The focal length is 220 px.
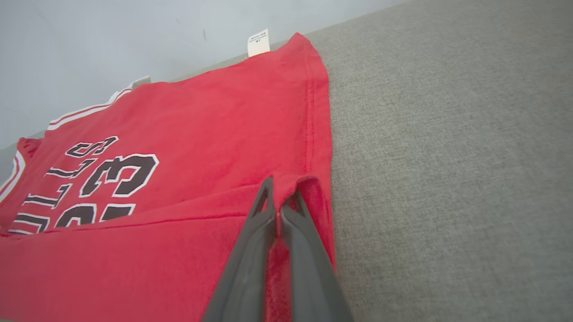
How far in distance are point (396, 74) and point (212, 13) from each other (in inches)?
14.71

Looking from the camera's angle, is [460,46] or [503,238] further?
[460,46]

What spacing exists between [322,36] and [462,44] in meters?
0.142

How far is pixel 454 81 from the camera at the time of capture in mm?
151

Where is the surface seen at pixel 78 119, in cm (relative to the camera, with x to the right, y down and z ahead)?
(-29.4, -8.0, 30.0)

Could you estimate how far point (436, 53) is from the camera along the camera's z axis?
0.174m

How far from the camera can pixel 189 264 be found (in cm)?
12.2

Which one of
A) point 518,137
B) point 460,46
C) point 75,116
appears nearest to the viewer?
point 518,137

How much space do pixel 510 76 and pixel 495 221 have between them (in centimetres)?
11.2

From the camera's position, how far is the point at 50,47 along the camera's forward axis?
41.7cm

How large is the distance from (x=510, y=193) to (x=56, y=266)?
27.9cm

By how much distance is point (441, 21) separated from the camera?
20.3cm

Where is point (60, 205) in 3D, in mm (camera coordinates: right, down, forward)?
(-208, 26, 194)

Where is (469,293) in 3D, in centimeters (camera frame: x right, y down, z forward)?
(7.5, 4.8, 8.7)

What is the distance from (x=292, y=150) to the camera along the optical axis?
0.492 ft

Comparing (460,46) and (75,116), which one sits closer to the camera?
(460,46)

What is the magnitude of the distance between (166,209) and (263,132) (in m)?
0.087

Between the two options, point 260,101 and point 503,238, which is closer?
point 503,238

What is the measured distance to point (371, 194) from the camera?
0.395 ft

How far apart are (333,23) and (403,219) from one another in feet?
1.388

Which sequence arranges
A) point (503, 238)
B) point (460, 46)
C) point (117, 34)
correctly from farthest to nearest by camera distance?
point (117, 34) → point (460, 46) → point (503, 238)

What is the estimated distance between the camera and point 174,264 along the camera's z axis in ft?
0.408

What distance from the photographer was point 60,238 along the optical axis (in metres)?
0.161
